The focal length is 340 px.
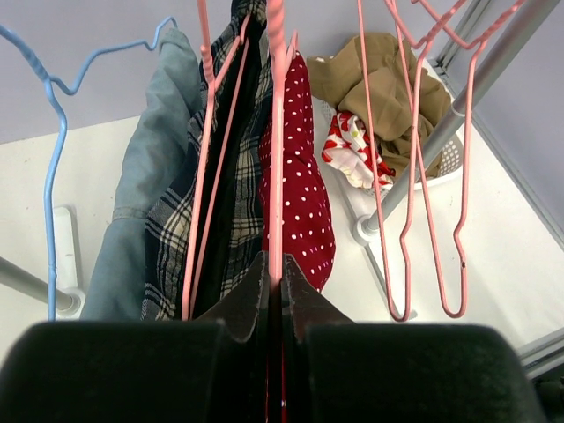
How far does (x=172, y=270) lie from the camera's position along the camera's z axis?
243 millimetres

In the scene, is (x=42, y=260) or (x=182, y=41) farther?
(x=42, y=260)

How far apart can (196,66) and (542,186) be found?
810 millimetres

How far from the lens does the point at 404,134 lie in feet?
2.15

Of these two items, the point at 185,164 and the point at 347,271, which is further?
the point at 347,271

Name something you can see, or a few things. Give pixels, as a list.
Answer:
- thin pink wire hanger (276, 132)

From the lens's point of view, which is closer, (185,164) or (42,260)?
(185,164)

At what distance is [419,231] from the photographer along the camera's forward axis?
689 mm

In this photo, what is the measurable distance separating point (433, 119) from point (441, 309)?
386mm

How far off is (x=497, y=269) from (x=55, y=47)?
2.919ft

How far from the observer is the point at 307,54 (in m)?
0.76

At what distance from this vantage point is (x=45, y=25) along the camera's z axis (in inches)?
20.54

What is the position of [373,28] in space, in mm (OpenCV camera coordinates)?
(202, -418, 765)

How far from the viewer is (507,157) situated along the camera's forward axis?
0.81 metres

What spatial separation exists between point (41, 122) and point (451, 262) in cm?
85.4

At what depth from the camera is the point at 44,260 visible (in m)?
0.59

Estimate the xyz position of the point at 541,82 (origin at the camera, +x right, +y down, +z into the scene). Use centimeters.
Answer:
(55.3, -28.3, 72.7)

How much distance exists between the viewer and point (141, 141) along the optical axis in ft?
1.06
